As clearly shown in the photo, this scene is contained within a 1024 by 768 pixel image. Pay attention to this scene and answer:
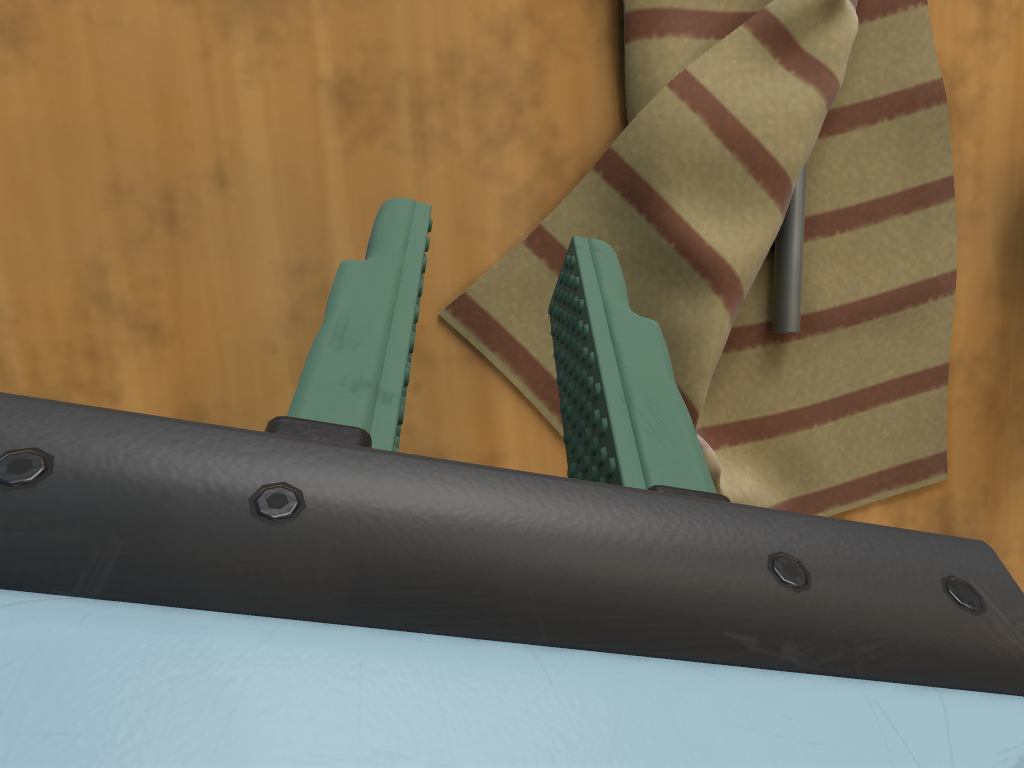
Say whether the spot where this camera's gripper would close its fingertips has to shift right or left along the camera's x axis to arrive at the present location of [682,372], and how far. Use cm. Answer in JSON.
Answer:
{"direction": "right", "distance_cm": 5.1}

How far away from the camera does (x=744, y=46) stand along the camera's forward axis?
18.7 centimetres

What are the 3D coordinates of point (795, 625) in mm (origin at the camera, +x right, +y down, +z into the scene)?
(27, 23, 63)

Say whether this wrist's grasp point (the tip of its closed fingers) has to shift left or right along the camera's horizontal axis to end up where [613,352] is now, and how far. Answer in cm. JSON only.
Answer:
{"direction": "right", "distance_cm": 2.2}

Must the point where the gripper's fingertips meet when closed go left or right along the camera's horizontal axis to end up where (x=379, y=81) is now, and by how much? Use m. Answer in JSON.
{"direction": "left", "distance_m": 0.032}

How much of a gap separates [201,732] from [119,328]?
16.9cm

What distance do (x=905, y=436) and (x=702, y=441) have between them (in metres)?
0.083

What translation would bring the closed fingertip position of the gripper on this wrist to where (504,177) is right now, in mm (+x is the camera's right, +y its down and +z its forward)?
(2, -31, 42)

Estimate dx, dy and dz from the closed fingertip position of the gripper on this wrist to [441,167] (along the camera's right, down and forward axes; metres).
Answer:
(-0.016, -0.033, 0.039)

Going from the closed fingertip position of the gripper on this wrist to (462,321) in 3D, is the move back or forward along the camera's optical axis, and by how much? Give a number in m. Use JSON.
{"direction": "forward", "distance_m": 0.044}

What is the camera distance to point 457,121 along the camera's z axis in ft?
0.616

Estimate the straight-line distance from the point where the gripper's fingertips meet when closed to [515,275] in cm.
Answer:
4.5

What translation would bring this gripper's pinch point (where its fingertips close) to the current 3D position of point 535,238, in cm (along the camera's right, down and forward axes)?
(1.1, -1.4, 4.4)

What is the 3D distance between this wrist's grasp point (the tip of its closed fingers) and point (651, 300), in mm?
62

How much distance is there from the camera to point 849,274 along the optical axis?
210 mm

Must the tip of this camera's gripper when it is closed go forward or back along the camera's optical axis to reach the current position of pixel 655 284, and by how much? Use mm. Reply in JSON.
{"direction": "forward", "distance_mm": 42}

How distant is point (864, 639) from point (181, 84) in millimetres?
196

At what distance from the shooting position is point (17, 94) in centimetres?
17.1

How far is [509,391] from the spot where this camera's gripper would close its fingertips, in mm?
60

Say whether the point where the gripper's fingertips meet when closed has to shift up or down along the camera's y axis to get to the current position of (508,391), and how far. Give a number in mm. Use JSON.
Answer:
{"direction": "down", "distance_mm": 31}
